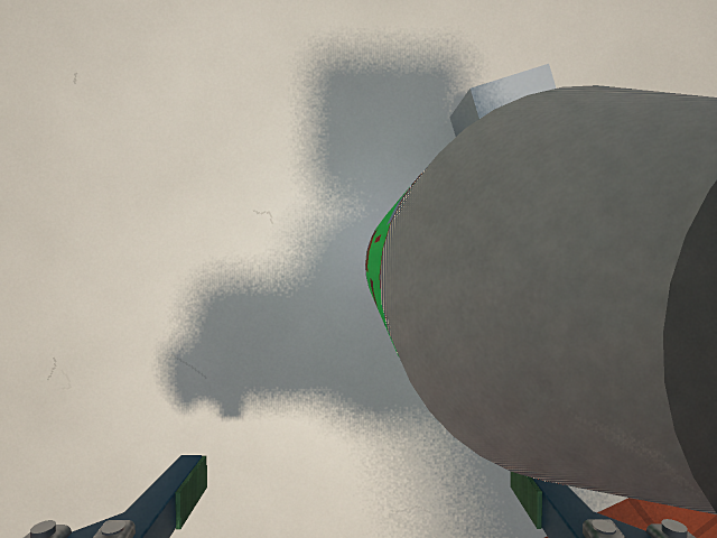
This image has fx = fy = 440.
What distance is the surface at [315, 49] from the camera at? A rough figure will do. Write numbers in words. seventeen centimetres
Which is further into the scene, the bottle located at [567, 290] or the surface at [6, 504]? the surface at [6, 504]
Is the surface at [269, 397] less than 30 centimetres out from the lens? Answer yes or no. yes
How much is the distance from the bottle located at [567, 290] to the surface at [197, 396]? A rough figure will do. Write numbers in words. seventeen centimetres
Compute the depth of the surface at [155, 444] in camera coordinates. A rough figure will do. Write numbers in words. seventeen centimetres
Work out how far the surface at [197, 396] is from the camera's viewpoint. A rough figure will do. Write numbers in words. seventeen centimetres
